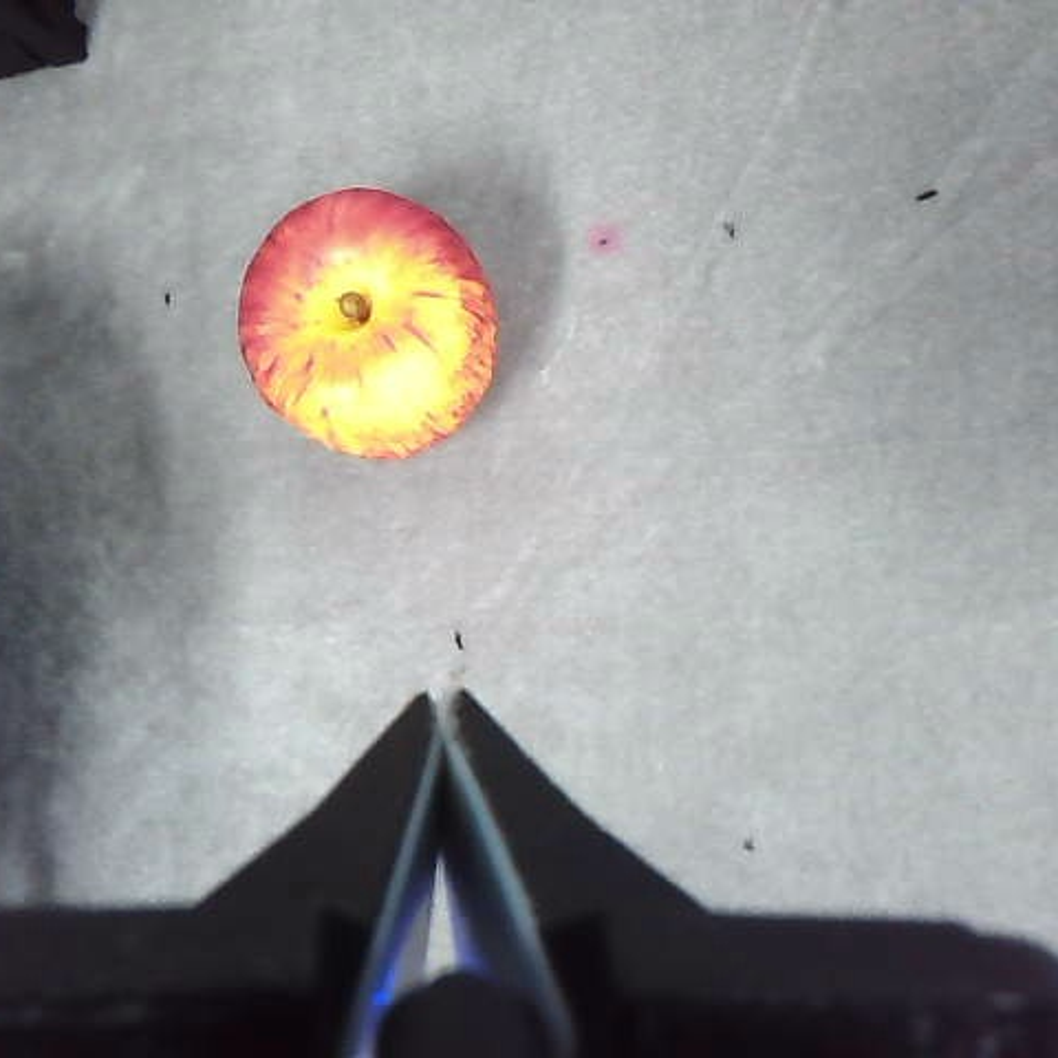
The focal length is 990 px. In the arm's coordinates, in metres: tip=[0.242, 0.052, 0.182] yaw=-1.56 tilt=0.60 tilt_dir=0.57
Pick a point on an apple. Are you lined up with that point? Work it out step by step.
Apple: pixel (369, 318)
Where the gripper would land, going straight down: (641, 687)
Offset right in the picture ≈ -0.061 m
Offset up in the picture ≈ 0.099 m
Picture right, in the arm's axes = (cos(yaw), sin(yaw)) = (cos(-1.56), sin(-1.56)) = (0.011, -1.000)
Picture up, in the arm's axes = (-sin(yaw), cos(yaw)) = (1.000, 0.011)
Move = offset right * picture right + offset up * picture up = -0.061 * (0.011, -1.000) + 0.099 * (1.000, 0.011) = (0.098, 0.062) m
Target = tip + move = (0.242, 0.052) + (0.098, 0.062) = (0.340, 0.114) m
Distance to move = sqrt(0.098^2 + 0.062^2) = 0.116 m
Lined up (within 0.02 m)? 0.116 >= 0.02, so no
